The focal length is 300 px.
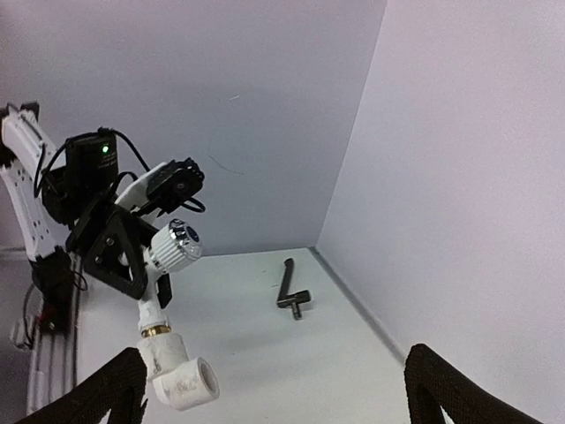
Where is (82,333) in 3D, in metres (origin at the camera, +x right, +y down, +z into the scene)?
(-0.416, 0.260, 0.529)

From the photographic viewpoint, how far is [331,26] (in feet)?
2.258

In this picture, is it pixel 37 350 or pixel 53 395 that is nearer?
pixel 53 395

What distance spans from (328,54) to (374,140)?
0.270 meters

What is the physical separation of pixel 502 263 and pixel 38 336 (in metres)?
0.956

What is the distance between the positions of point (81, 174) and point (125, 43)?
0.417 meters

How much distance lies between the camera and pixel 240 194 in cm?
84.4

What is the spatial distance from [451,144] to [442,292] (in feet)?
1.094

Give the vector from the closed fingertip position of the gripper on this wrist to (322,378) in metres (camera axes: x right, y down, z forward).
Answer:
(0.098, 0.304, 0.488)

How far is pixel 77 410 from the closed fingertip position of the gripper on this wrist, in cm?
6.6

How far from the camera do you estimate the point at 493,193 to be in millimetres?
496

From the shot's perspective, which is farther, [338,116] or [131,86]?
[338,116]

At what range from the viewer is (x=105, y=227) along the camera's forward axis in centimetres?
24.4

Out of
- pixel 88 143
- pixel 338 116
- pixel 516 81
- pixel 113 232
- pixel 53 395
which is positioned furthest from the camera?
pixel 338 116

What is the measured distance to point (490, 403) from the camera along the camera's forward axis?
5.3 centimetres

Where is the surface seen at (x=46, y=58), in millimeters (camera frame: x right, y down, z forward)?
(-490, -328, 463)

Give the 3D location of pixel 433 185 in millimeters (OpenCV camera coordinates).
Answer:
(361, -61, 636)

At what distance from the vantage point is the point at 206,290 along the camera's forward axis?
751mm

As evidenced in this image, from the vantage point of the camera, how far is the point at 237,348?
0.615 meters

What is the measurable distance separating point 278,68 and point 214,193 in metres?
0.369

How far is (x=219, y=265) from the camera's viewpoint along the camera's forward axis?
0.852m

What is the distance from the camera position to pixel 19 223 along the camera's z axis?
44.1 cm

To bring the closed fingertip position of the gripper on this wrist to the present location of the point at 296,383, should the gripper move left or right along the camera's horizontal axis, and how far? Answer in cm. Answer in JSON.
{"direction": "right", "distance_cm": 3.9}

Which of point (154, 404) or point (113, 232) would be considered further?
point (154, 404)

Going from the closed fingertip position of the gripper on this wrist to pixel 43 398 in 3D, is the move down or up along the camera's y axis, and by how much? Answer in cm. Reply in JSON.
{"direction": "down", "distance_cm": 28.3}

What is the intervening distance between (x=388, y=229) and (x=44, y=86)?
90.6 cm

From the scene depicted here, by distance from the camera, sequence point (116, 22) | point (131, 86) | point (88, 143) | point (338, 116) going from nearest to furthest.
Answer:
1. point (88, 143)
2. point (116, 22)
3. point (131, 86)
4. point (338, 116)
